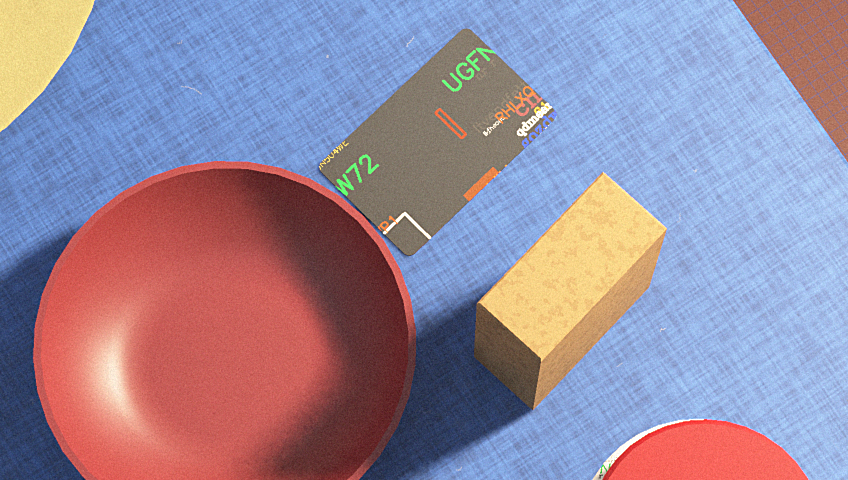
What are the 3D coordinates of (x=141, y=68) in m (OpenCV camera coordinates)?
(-0.116, -0.070, 1.172)

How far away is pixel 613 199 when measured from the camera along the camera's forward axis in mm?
1059

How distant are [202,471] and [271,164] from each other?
13.0 cm

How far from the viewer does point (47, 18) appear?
1161mm

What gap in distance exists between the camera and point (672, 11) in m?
1.177

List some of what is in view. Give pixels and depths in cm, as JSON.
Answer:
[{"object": "bowl", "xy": [225, 332], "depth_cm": 114.0}]

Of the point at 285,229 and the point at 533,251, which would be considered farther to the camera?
the point at 285,229

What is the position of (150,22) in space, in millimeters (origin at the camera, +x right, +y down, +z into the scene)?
(-113, -90, 1177)

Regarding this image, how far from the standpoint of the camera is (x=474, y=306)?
3.760 feet

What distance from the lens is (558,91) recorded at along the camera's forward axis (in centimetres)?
116.9

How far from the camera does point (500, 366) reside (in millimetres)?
1113

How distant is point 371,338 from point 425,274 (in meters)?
0.039

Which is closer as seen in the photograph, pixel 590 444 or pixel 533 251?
pixel 533 251

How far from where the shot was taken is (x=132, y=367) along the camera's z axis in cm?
113.7

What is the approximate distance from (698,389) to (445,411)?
0.331 feet

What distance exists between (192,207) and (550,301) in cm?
16.8

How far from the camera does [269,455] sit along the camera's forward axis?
1127 mm
